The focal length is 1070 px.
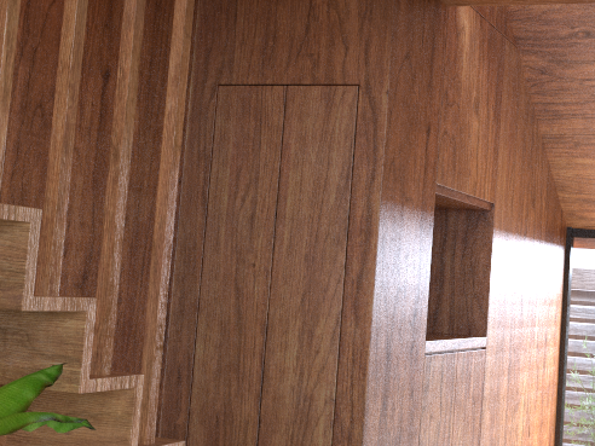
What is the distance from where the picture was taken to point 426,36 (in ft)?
13.7

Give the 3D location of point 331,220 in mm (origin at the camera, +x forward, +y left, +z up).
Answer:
(3914, -127, 9)

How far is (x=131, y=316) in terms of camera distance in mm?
3970

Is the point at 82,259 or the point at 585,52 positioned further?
the point at 585,52

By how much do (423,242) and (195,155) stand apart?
0.95 metres

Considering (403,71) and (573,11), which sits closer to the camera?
(403,71)

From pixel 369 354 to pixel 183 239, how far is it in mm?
881

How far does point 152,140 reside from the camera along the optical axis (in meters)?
4.03

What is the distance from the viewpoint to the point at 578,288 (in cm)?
647

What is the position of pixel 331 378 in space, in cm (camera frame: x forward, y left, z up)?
(386, -13, -56)

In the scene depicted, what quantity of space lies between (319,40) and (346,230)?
2.36ft

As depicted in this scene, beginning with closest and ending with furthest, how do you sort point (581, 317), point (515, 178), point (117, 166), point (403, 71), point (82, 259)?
point (117, 166)
point (82, 259)
point (403, 71)
point (515, 178)
point (581, 317)

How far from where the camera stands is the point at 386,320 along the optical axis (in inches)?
155

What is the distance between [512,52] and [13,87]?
272 centimetres

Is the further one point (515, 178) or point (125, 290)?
point (515, 178)

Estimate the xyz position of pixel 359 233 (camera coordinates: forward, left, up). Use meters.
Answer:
(3.86, -0.22, -0.04)

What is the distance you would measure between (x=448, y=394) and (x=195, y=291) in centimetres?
122

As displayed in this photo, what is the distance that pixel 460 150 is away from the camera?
4.60 meters

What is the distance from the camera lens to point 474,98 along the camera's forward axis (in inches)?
187

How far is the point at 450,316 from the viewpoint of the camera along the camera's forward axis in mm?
5162

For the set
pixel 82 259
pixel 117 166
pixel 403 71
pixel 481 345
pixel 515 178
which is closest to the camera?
pixel 117 166

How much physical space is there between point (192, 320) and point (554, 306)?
2885 mm

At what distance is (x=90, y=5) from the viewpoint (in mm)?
3676
